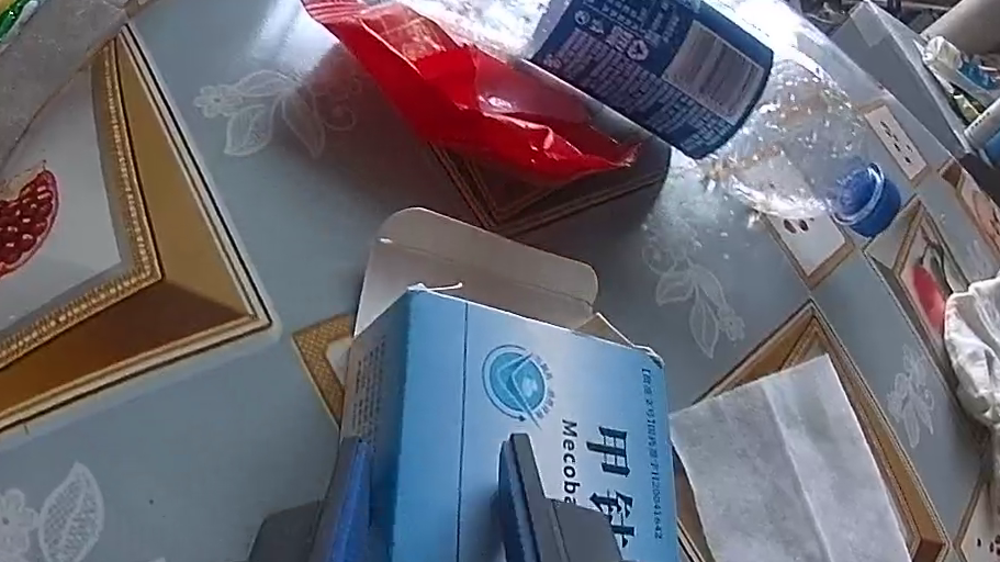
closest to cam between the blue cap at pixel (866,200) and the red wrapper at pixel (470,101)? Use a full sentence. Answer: Looking at the blue cap at pixel (866,200) and the red wrapper at pixel (470,101), the camera sits closer to the red wrapper.
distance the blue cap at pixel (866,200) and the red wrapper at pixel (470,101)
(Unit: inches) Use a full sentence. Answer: Taking depth into account, the blue cap at pixel (866,200) and the red wrapper at pixel (470,101) are 7.2 in apart.
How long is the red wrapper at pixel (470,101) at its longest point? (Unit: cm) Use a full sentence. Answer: Based on the photo, the length of the red wrapper at pixel (470,101) is estimated at 9.5 cm.
